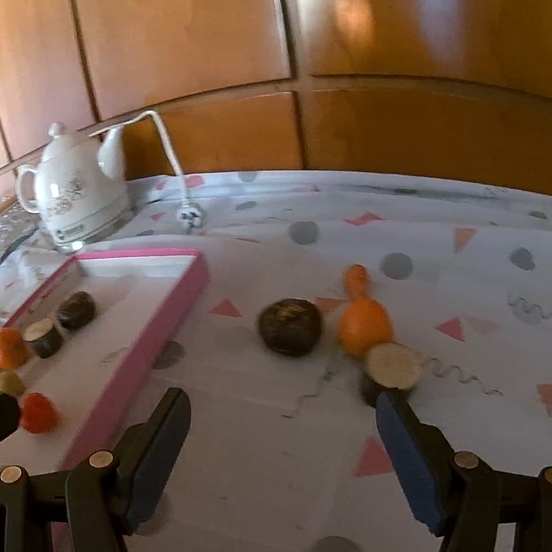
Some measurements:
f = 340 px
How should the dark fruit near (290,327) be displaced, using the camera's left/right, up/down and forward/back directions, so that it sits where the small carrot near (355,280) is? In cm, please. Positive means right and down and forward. [+5.4, -3.5, +4.5]
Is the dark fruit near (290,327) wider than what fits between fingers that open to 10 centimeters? No
